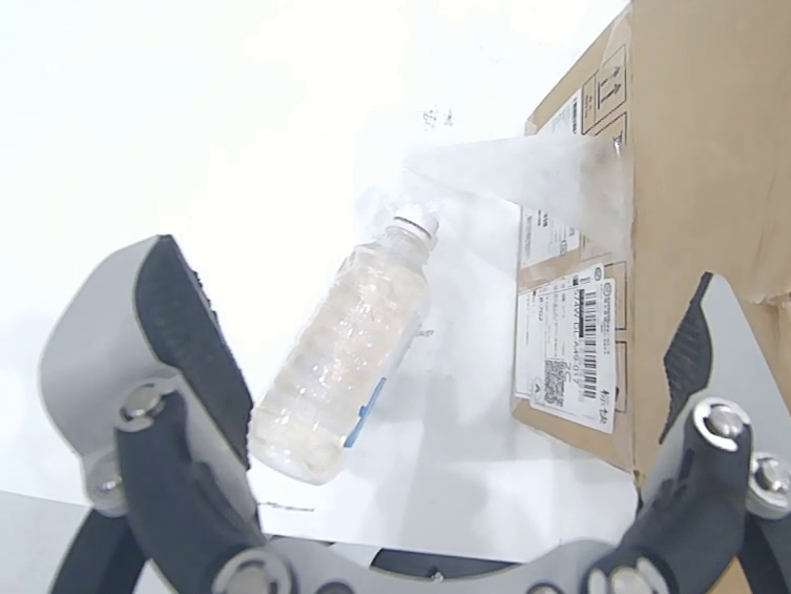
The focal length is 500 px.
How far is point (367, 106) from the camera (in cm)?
38.1
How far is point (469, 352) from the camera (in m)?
0.373
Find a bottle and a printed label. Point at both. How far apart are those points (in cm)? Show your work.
Bottle: pixel (352, 343), depth ≈ 32.1 cm
Printed label: pixel (567, 320), depth ≈ 28.0 cm
Gap across the image ≈ 12.9 cm
Depth gap = 32.1 - 28.0 = 4.1 cm
Total distance = sqrt(gap across the image^2 + depth gap^2) = sqrt(12.9^2 + 4.1^2) = 13.5 cm
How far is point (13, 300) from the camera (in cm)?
31.1
